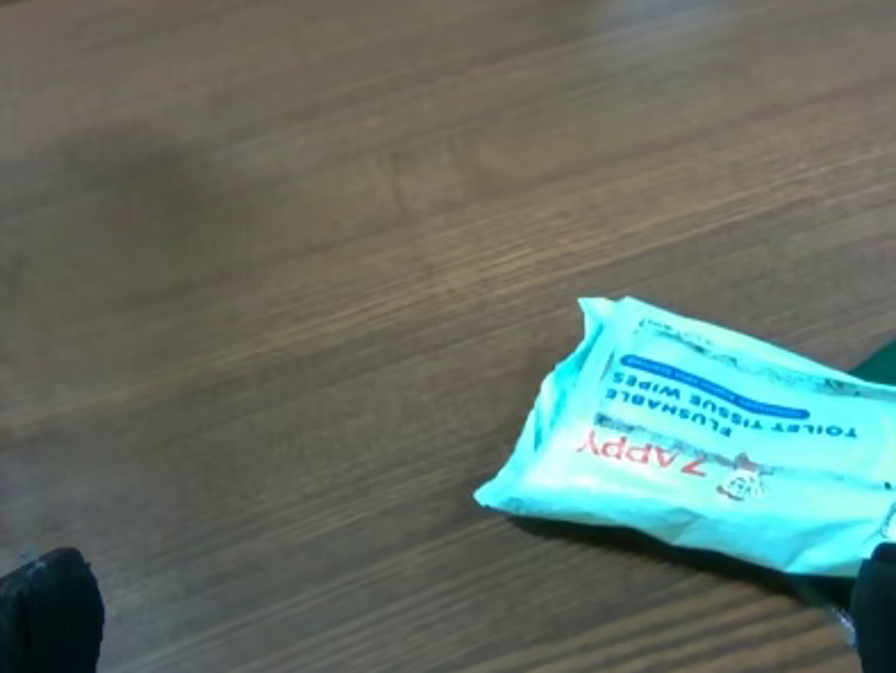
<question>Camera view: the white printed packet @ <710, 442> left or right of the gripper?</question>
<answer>right</answer>
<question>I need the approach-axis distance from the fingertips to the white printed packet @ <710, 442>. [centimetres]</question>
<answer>Roughly 8.1 cm.</answer>
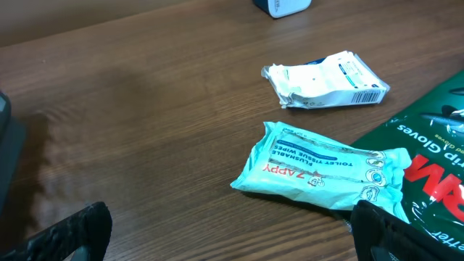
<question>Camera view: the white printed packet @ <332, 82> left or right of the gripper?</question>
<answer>right</answer>
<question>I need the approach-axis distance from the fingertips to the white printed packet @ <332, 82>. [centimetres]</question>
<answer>Roughly 18.8 cm.</answer>
